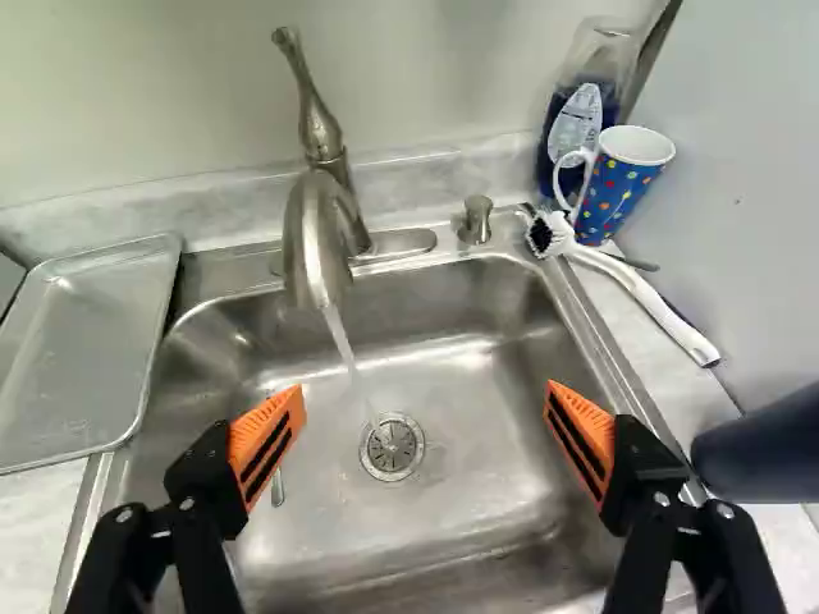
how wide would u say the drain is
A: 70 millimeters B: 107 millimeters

B

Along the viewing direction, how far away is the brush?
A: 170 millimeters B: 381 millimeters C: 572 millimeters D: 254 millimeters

B

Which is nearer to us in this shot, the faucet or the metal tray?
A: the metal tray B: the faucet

B

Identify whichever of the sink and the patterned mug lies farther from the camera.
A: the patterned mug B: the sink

B

